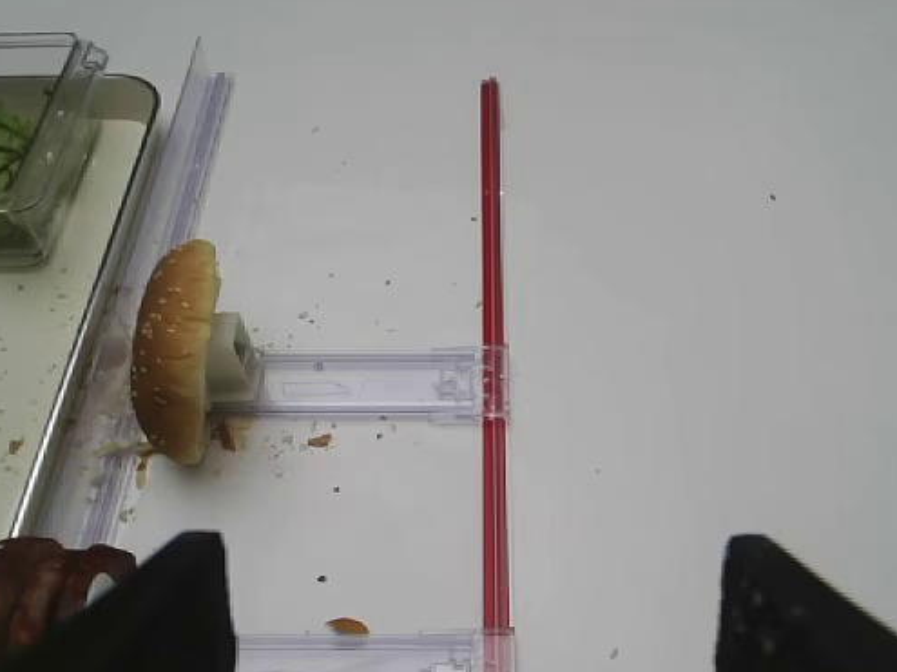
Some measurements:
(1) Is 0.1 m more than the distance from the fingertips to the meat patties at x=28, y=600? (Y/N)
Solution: N.
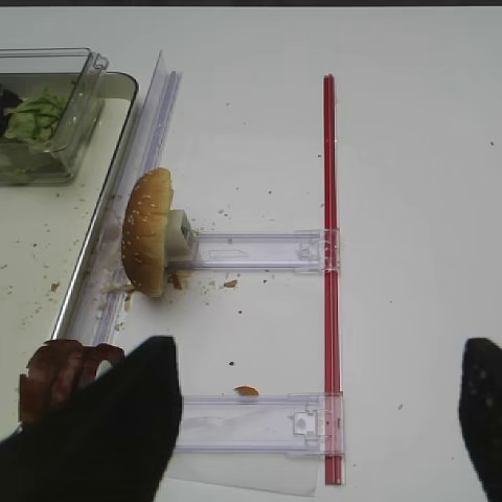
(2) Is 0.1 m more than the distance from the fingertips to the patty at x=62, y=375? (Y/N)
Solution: N.
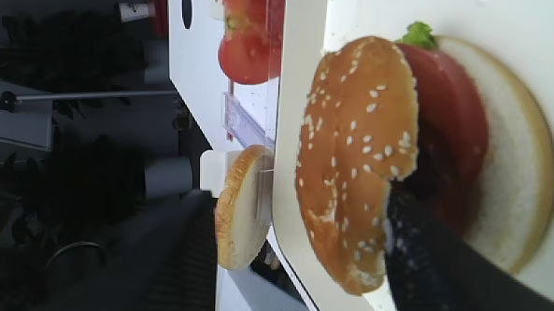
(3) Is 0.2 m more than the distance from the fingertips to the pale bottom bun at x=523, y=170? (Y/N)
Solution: Y.
